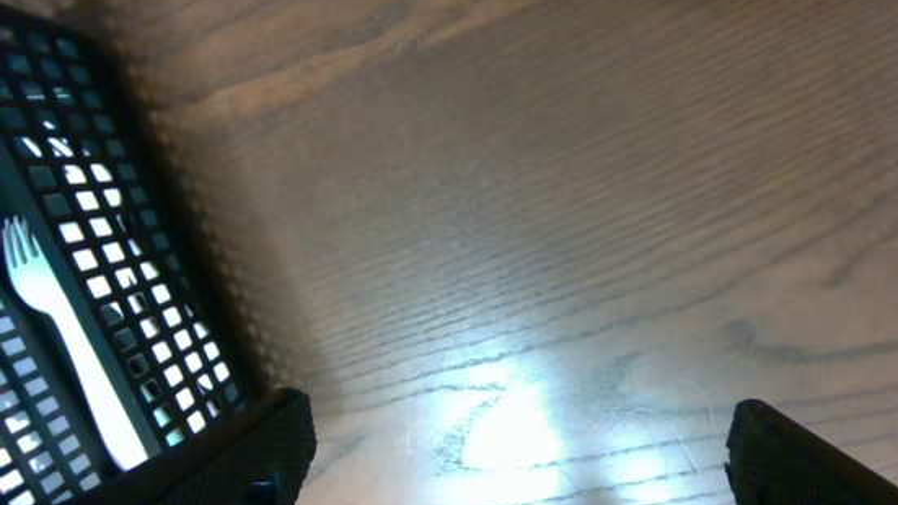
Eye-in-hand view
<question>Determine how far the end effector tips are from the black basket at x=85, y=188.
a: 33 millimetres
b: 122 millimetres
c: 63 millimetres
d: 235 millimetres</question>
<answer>d: 235 millimetres</answer>
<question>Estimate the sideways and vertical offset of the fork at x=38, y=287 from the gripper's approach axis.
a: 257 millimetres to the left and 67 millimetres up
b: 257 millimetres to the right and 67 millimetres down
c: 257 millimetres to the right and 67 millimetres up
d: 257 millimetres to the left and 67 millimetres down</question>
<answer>d: 257 millimetres to the left and 67 millimetres down</answer>
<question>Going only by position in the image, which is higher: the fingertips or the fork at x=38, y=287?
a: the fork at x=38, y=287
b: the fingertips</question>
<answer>a: the fork at x=38, y=287</answer>
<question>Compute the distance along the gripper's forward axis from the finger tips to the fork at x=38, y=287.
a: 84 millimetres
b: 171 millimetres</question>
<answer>b: 171 millimetres</answer>
